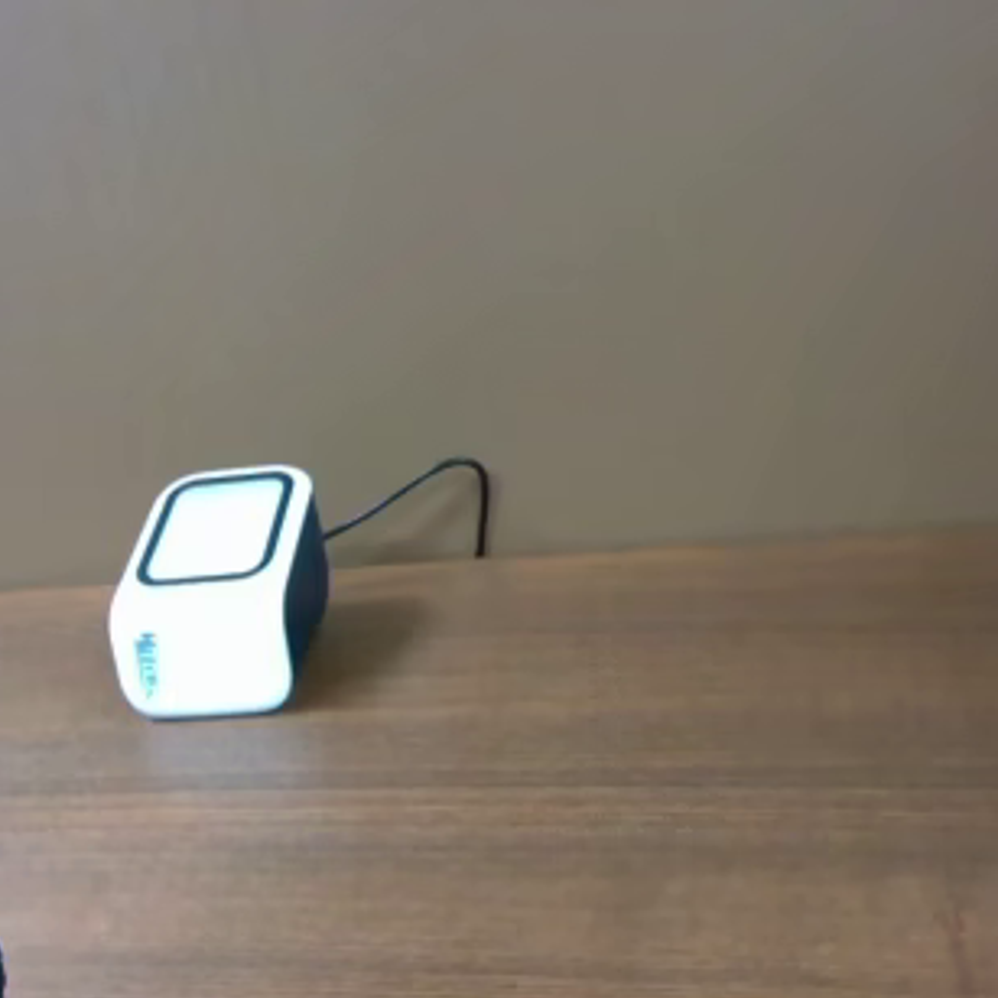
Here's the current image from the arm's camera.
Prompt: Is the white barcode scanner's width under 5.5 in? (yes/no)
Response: Yes

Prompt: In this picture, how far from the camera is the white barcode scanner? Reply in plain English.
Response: The camera is separated from the white barcode scanner by 19.8 in.

